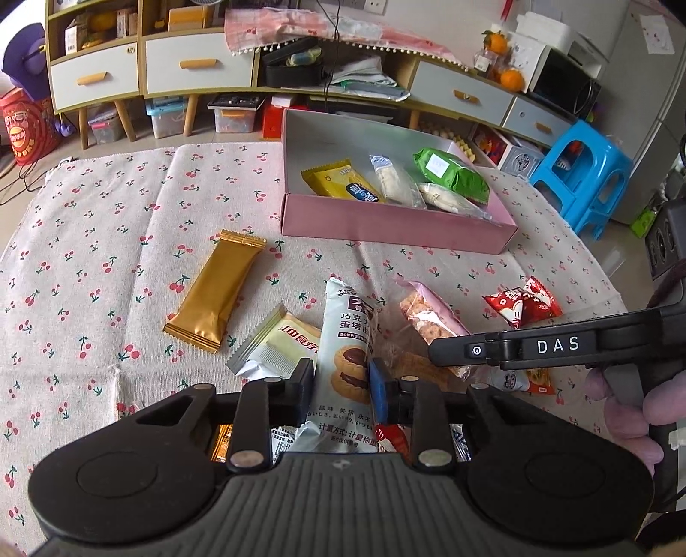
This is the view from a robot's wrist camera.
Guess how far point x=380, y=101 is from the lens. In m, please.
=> It's roughly 0.975 m from the lens.
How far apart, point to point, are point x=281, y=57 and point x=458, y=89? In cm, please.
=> I get 65.1 cm.
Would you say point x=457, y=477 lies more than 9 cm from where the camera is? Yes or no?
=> no
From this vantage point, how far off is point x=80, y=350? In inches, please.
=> The depth is 6.7 in.
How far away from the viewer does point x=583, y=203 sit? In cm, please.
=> I'd say 99.4 cm.
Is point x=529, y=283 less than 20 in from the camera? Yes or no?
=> yes
